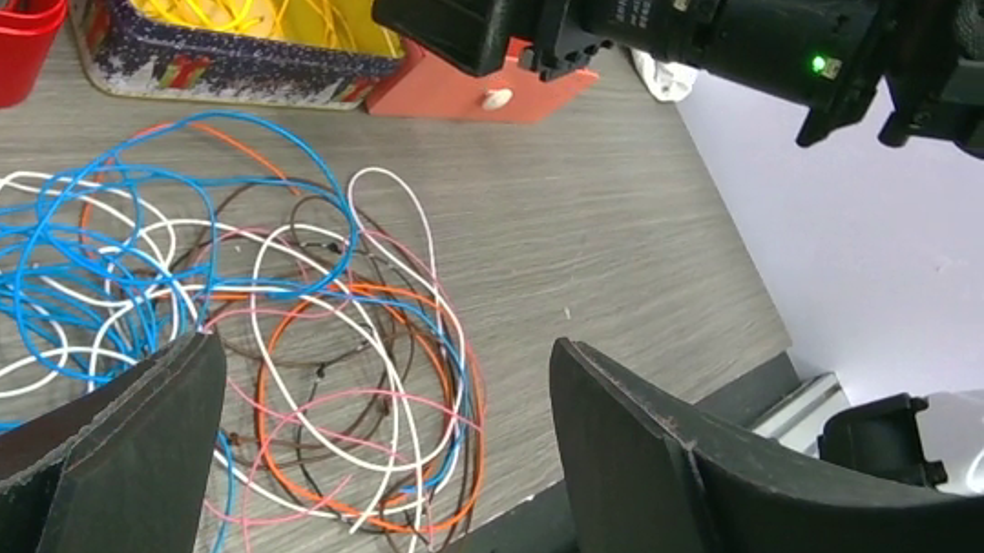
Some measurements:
Is the white knob seen at (495, 101) positioned to the left or right of the gripper in this frame?
Answer:
Right
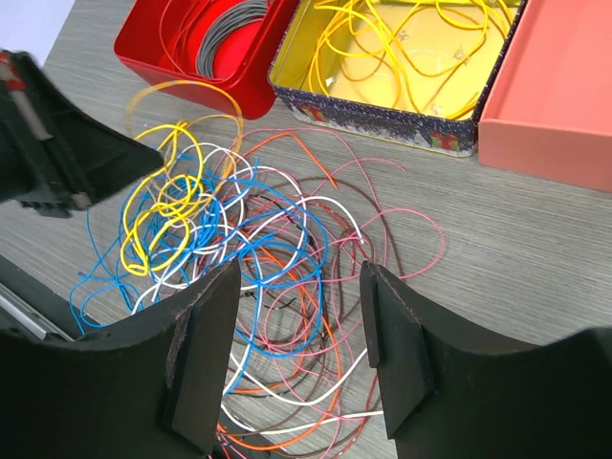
Is the red tray seen at (141, 43) positioned to the left or right of the gripper in this frame?
Answer:
Left
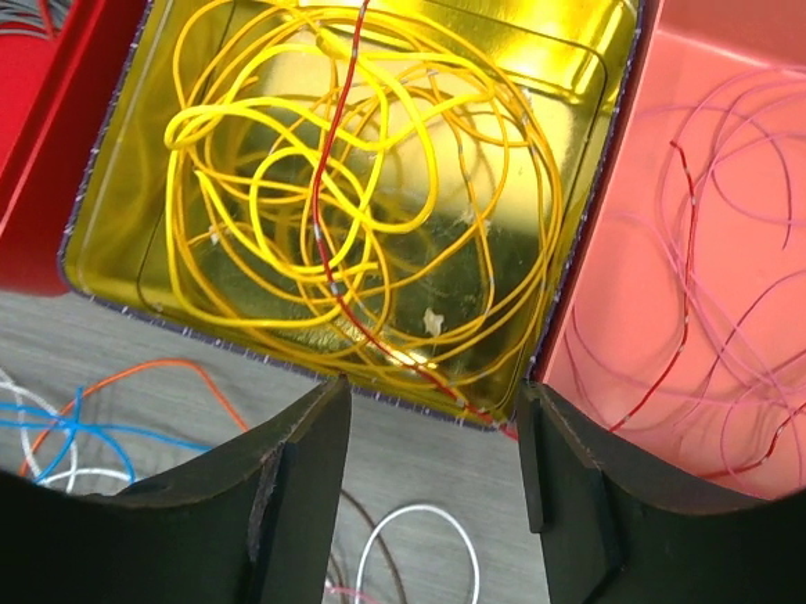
Is the red tray seen at (60, 82) positioned to the left or right of the gripper in this frame?
Answer:
Left
